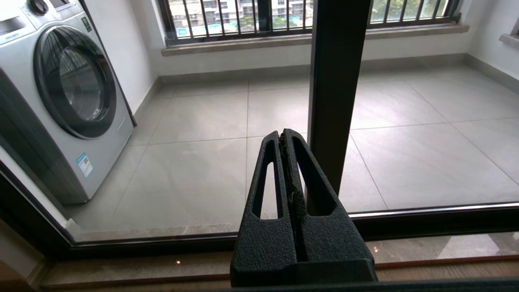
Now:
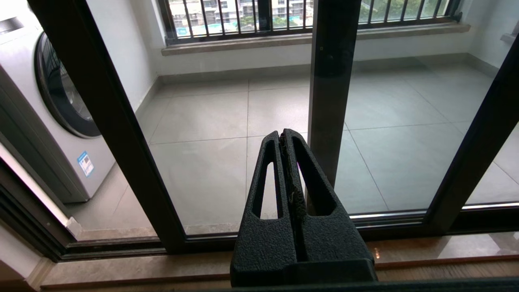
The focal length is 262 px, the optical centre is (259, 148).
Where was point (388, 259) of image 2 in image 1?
[387, 259]
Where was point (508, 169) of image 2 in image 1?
[507, 169]
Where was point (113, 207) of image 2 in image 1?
[113, 207]
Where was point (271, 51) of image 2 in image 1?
[271, 51]
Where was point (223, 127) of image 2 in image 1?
[222, 128]
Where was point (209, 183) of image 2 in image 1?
[208, 183]
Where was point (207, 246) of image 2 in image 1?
[207, 246]
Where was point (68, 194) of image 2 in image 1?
[67, 195]
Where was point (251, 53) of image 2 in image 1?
[251, 53]
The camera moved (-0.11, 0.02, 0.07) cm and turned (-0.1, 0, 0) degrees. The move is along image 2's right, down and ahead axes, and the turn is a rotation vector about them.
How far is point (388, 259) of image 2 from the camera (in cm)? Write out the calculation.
Same point in image 1: (387, 259)
Lens distortion: small
With the camera's turn undone = (387, 259) rotated by (0.1, 0, 0) degrees = (387, 258)
Disparity in x = 387 - 388 = -1 px, too small to triangulate
Depth ≈ 91.7 cm
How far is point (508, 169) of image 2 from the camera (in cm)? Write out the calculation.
Same point in image 1: (507, 169)
Lens distortion: too large to triangulate
Depth ≈ 123.6 cm
